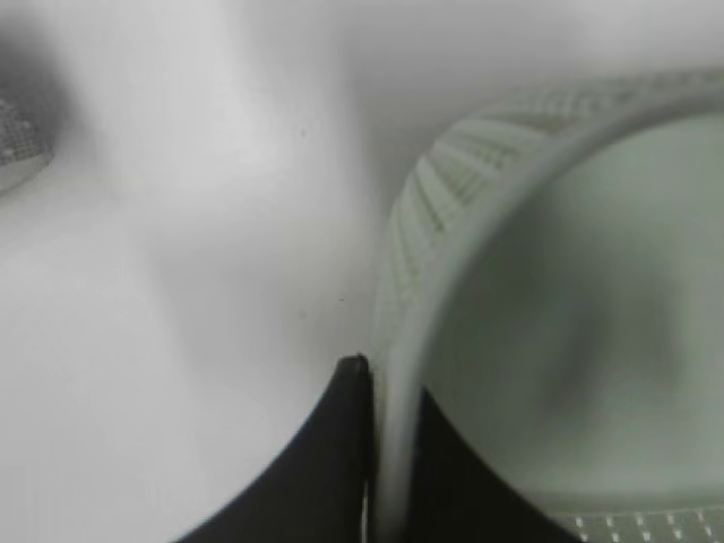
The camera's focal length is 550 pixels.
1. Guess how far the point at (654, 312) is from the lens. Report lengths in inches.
6.9 inches.
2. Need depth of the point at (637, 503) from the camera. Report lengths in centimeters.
18.8 centimeters.
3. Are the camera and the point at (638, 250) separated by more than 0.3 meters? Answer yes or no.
No.
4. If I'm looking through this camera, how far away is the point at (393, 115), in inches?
5.7 inches.
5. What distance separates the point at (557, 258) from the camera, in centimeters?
16.5 centimeters.
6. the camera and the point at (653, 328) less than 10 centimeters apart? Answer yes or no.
No.
